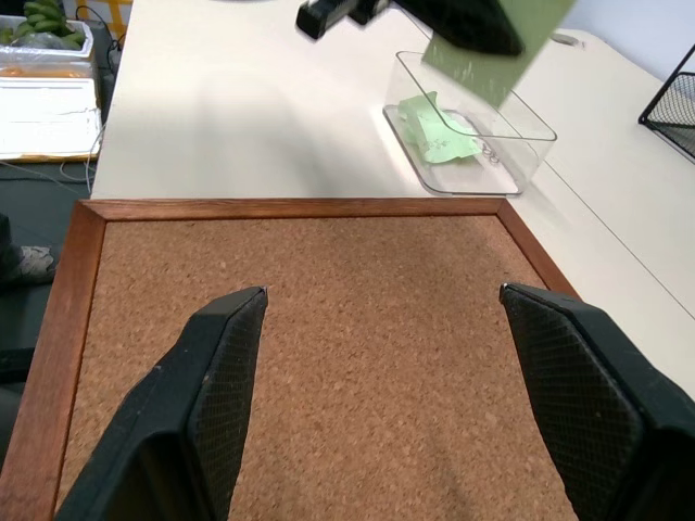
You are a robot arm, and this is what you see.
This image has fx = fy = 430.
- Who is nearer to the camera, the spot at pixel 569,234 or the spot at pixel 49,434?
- the spot at pixel 49,434
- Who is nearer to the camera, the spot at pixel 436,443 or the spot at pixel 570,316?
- the spot at pixel 570,316
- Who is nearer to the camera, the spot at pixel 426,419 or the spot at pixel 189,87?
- the spot at pixel 426,419
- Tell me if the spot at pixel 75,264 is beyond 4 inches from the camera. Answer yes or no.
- yes
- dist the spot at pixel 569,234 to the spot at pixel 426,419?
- 8.7 inches
